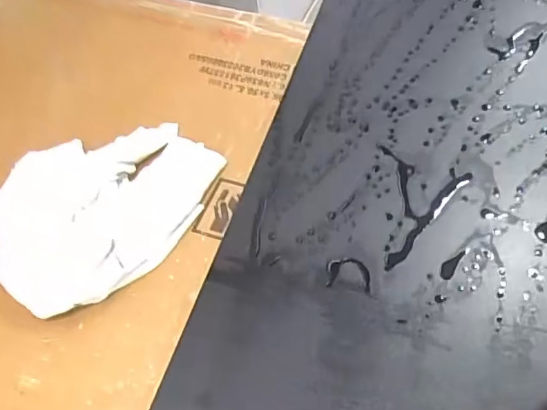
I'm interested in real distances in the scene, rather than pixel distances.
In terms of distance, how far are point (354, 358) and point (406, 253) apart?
0.101 m

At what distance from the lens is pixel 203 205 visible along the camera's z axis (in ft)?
1.605

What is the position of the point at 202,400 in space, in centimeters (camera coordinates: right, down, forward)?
(-5.2, 14.5, 37.7)

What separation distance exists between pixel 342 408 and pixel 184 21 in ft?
1.582

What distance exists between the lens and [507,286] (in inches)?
15.85

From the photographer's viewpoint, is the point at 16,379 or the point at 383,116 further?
the point at 383,116

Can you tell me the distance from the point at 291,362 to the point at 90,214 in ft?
0.732

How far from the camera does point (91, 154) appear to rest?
51.9 cm

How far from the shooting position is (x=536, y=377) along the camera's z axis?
1.178 feet

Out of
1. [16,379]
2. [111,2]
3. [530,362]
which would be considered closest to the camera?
[530,362]

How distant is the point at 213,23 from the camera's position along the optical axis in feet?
2.084

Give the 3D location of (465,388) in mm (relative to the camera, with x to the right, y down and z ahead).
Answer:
(140, 134, 360)

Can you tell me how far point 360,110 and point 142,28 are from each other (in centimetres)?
29.5

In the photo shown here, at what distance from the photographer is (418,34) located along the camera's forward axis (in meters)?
0.582

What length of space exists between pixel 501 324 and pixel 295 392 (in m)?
0.169

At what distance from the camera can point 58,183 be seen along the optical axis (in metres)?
0.488

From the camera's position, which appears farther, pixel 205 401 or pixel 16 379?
pixel 16 379

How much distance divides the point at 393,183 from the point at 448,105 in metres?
0.121

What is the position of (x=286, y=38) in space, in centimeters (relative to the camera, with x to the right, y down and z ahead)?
(1.6, -19.9, 61.8)

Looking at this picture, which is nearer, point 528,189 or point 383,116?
point 528,189

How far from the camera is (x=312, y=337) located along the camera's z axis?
15.61 inches

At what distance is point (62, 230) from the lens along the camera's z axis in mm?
460

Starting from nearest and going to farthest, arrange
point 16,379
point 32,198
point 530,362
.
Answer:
point 530,362
point 16,379
point 32,198
